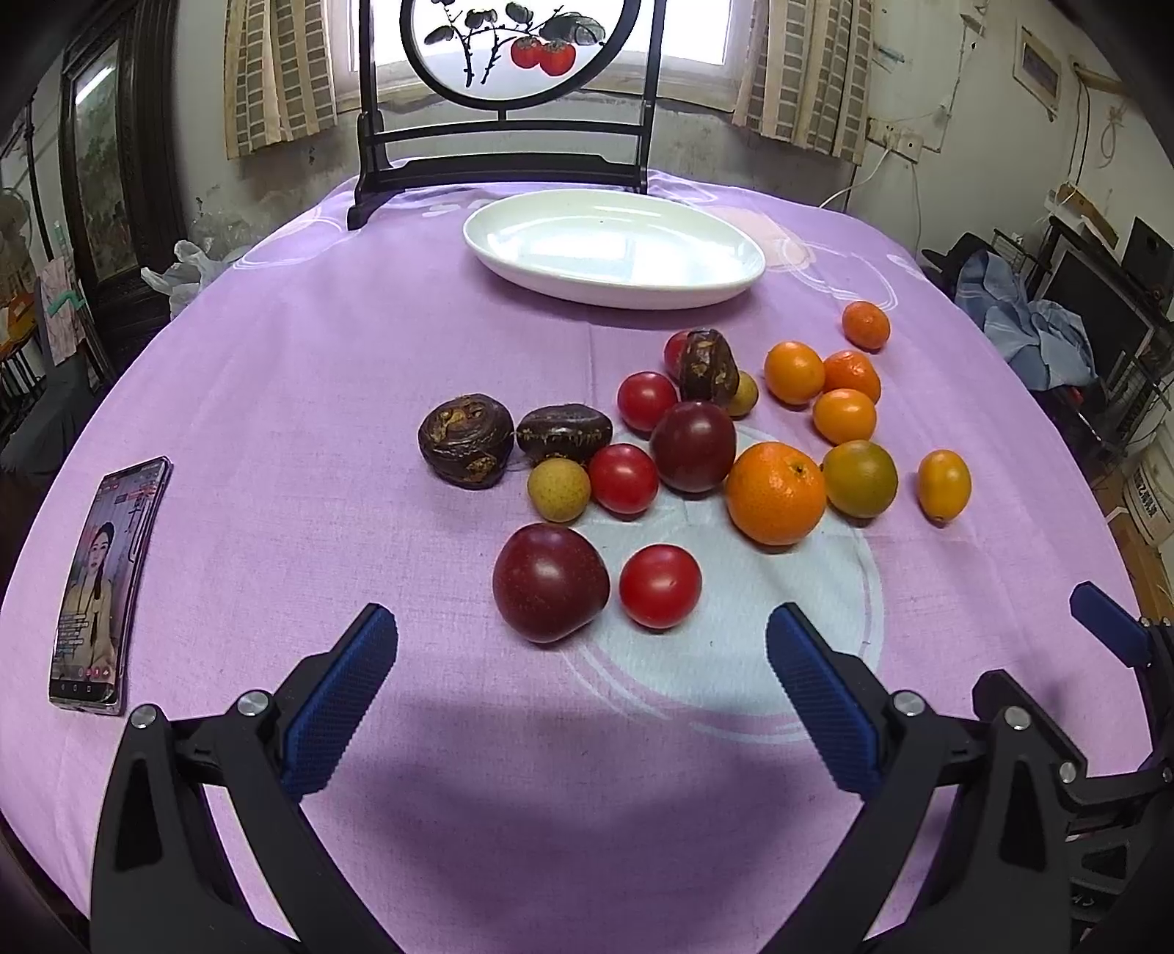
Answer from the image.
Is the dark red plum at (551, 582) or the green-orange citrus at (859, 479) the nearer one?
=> The dark red plum.
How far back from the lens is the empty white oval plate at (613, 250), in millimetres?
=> 365 mm.
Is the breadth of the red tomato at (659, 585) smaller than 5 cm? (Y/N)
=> Y.
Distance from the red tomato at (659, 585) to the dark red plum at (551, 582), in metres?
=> 0.039 m.
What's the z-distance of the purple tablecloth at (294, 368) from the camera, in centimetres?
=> 24.5 cm.
